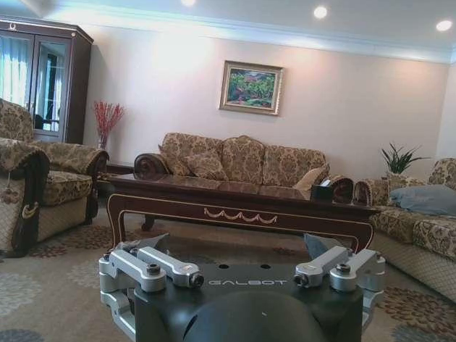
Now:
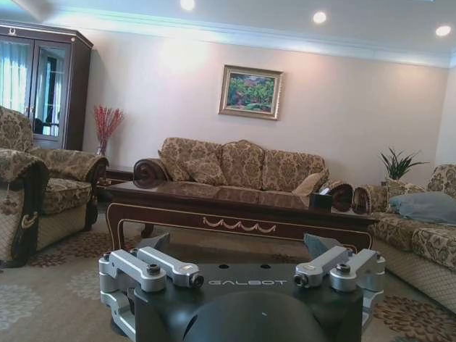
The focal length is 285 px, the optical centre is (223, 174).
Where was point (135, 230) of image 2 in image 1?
[135, 224]
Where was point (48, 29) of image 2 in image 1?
[49, 24]
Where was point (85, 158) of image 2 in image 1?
[86, 151]
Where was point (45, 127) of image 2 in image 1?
[45, 124]
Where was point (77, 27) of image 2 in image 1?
[77, 23]
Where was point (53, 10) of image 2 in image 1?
[54, 5]
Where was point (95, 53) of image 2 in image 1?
[95, 48]
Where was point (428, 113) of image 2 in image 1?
[428, 109]
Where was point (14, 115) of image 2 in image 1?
[14, 108]
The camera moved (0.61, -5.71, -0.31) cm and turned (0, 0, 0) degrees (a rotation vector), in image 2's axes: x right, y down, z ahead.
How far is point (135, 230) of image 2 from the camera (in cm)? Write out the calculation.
Match in image 1: (135, 224)
Lens distortion: small
Without the rotation = (135, 224) rotated by (0, 0, 0) degrees = (135, 224)
Shift in y = 224 - 230 = -6 px, too small to triangulate
Estimated depth ≈ 263.5 cm
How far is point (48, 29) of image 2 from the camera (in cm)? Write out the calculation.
Match in image 1: (49, 24)
Lens distortion: small
Without the rotation = (49, 24) rotated by (0, 0, 0) degrees = (49, 24)
Shift in y = 24 - 29 = -5 px, too small to triangulate
Estimated depth ≈ 332.1 cm
